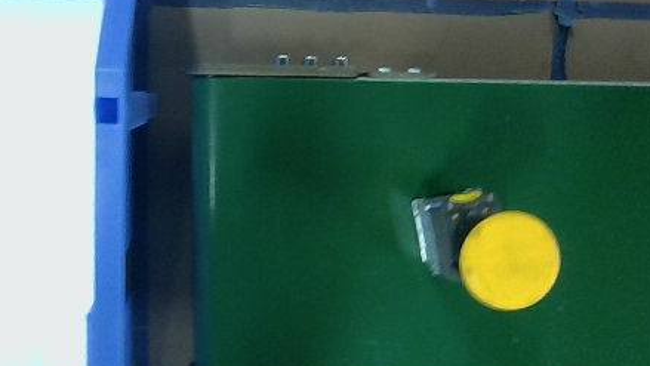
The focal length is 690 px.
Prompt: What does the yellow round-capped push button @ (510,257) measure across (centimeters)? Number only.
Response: 4

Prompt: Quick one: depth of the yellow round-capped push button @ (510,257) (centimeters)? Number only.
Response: 28

